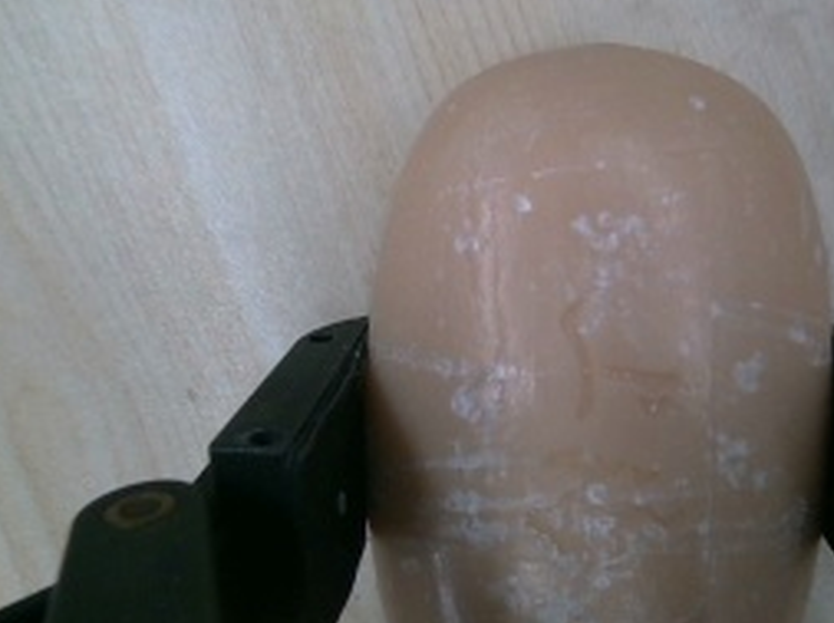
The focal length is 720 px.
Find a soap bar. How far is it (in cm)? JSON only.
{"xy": [598, 374], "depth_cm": 7.0}
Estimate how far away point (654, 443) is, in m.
0.071
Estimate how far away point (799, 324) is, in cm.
7.7
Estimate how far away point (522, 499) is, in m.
0.071
